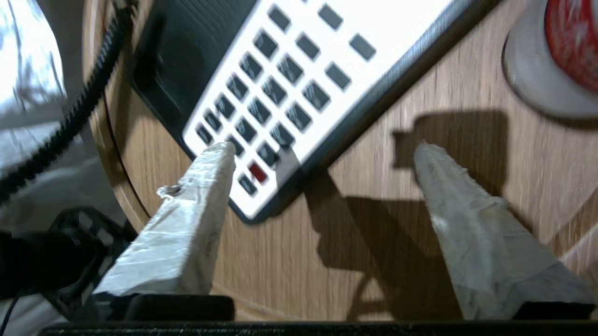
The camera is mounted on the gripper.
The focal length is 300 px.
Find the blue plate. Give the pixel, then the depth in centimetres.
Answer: There isn't a blue plate in this view.
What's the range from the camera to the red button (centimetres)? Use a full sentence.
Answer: The red button has a depth from the camera of 19.2cm.
